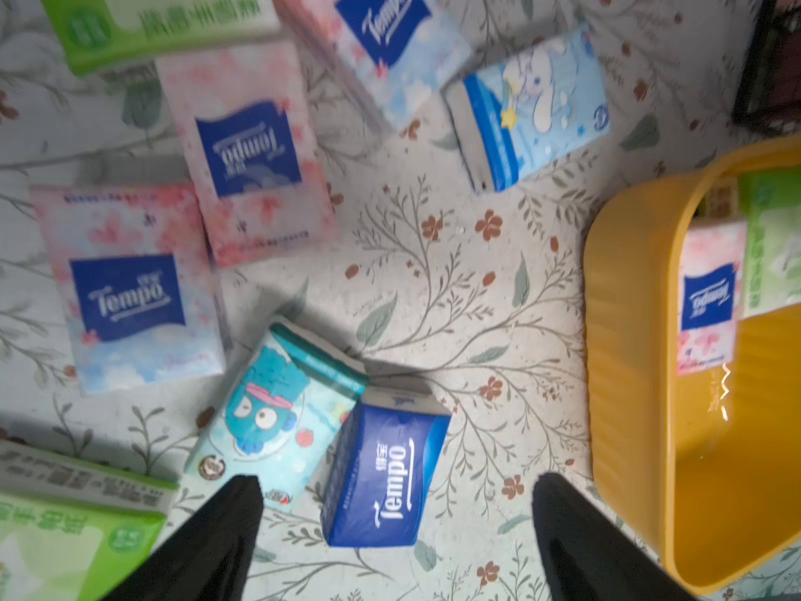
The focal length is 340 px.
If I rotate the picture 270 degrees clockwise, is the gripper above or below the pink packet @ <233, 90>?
above
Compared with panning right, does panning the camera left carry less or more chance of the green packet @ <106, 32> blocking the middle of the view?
more
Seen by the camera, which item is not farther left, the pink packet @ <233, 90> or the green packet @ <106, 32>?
the pink packet
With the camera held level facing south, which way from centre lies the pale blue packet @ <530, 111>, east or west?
west
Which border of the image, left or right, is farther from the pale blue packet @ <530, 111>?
left
